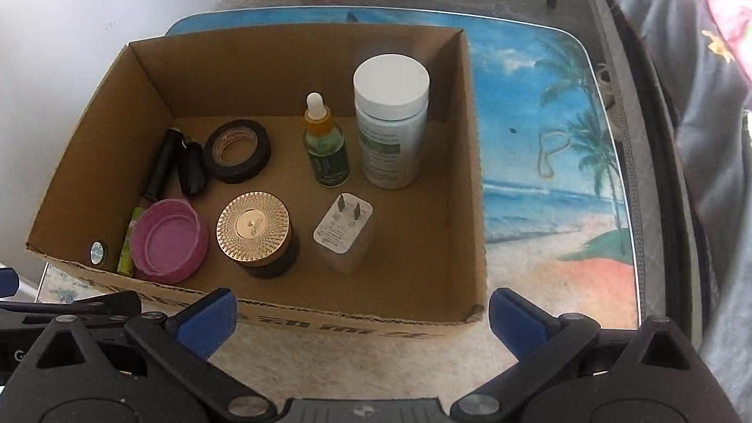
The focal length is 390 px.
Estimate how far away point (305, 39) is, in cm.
30.7
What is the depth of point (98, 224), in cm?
29.1
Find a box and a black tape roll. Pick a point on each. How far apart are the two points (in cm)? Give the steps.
Box: at (418, 284), depth ≈ 30.4 cm
Black tape roll: at (245, 131), depth ≈ 37.2 cm
Difference across the image ≈ 21.0 cm
Depth difference = 37.2 − 30.4 = 6.8 cm
Total distance = √(difference across the image² + depth difference²) = √(21.0² + 6.8²) = 22.1 cm
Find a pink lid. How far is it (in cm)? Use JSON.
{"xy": [169, 244], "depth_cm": 32.1}
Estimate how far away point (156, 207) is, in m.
0.322
